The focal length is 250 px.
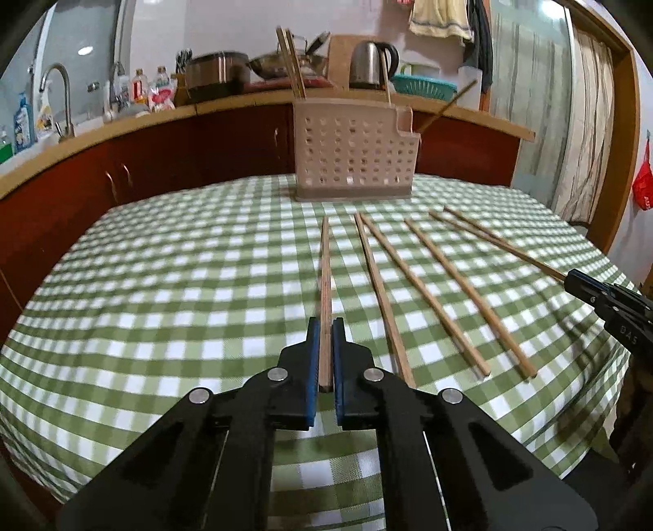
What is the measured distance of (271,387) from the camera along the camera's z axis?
2.72 inches

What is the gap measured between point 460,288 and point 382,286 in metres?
0.077

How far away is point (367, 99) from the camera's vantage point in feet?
1.924

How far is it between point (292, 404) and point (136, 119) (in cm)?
77.4

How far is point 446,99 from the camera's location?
2.514 ft

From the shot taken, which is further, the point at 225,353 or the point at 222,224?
the point at 222,224

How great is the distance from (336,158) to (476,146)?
1.830 feet

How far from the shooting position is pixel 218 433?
57 mm

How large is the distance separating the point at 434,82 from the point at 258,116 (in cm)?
66.0

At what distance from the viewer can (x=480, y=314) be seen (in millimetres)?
178

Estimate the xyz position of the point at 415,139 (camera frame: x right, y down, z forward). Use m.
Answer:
(0.130, -0.182, 0.321)

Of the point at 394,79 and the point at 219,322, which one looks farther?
the point at 394,79

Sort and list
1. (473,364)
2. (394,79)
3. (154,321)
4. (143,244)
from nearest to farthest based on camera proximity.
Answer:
(473,364), (154,321), (143,244), (394,79)

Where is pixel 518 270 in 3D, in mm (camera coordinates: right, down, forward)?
(222, 8, 230)

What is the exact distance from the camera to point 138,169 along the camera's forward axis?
1.733ft

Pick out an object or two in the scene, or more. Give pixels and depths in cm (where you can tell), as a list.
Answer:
- green-checked bench [184,294]: 19.1 cm
- long wooden chopstick [325,282]

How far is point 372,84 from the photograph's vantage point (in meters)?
0.715

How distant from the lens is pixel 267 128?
0.703 metres
